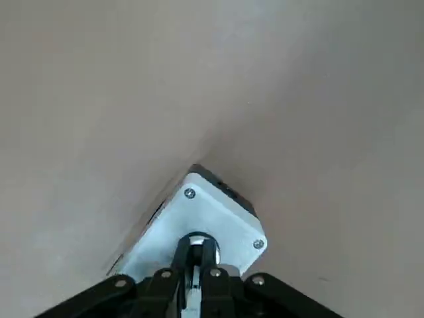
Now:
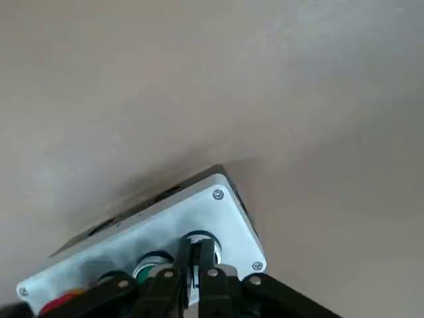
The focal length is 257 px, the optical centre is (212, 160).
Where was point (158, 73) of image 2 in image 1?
[104, 106]
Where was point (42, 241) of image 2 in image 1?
hidden
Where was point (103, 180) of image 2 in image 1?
[101, 222]
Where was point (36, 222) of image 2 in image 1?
[61, 284]
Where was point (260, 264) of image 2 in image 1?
[261, 241]
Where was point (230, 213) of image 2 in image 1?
[211, 206]
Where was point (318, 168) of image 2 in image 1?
[291, 126]
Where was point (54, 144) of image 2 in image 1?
[45, 209]
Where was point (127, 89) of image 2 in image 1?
[84, 132]
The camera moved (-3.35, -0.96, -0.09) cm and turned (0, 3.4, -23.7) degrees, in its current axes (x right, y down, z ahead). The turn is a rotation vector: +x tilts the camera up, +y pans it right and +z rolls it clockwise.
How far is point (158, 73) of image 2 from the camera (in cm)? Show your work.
In image 1: (104, 106)
Lens distortion: small
With the camera's turn undone = (104, 106) rotated by (0, -3.4, 23.7) degrees = (118, 62)
Shift in x = 118 - 158 = -40 px
Pixels from centre = 118 - 212 = -94 px
Depth = (focal length * move right - pixels from centre * move ahead) / shift = (257 * (-3.35) - (-94) * (-0.09)) / (-40) = (-860.95 - 8.46) / (-40) = -869.41 / (-40) = 21.7 cm
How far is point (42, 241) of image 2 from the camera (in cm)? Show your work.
In image 1: hidden, so can't triangulate
Depth by eye: about 24.9 cm
